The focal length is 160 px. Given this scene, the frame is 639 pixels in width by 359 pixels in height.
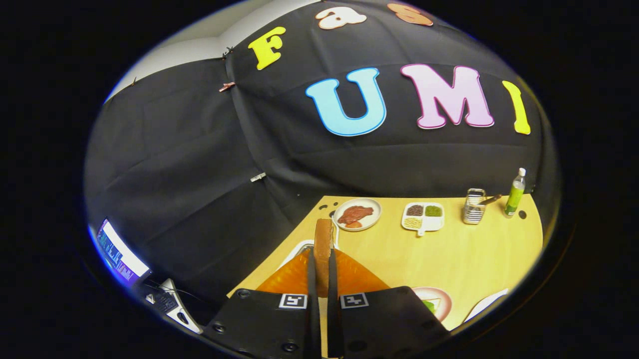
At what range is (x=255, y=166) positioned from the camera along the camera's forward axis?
0.938 metres

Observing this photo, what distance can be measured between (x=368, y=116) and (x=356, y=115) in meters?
0.047

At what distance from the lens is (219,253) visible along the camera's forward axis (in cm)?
68.0

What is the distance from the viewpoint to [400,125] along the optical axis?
52.3 cm

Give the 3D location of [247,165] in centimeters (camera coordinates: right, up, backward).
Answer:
(-45.5, 13.9, -89.6)

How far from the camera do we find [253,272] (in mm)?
483

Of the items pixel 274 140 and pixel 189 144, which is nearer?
pixel 189 144

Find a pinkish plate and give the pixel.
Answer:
(442,299)

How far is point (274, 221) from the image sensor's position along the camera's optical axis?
1003mm

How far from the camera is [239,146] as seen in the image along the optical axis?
858 mm

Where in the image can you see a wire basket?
(474, 206)

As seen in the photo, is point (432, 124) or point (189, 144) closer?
point (432, 124)

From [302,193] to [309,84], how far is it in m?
0.706

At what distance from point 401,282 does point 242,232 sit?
829 millimetres

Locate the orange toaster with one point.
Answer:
(299, 276)

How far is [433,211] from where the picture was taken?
0.498m

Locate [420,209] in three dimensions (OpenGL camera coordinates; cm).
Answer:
(36.2, -10.2, -53.8)

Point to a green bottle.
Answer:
[514, 194]

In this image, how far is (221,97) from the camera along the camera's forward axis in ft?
2.386

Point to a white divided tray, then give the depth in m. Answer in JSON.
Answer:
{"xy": [423, 216], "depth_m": 0.497}

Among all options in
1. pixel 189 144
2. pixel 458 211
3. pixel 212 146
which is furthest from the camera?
pixel 212 146

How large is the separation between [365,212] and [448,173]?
0.396m

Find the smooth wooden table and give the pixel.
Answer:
[464,255]
